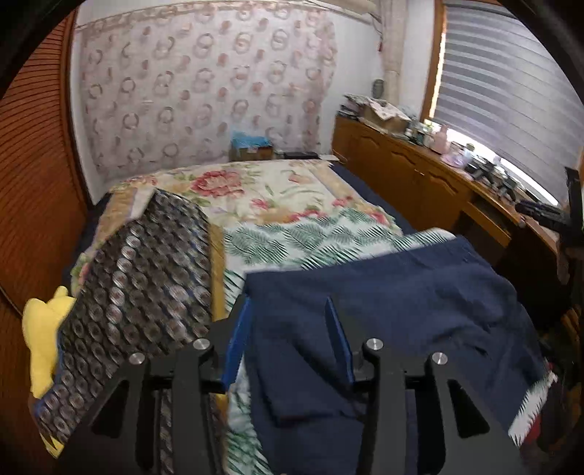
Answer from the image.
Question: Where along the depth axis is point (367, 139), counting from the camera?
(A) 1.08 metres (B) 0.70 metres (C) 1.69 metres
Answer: C

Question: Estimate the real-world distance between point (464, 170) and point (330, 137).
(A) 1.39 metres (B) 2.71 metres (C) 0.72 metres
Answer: A

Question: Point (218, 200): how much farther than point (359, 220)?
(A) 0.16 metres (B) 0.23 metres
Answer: A

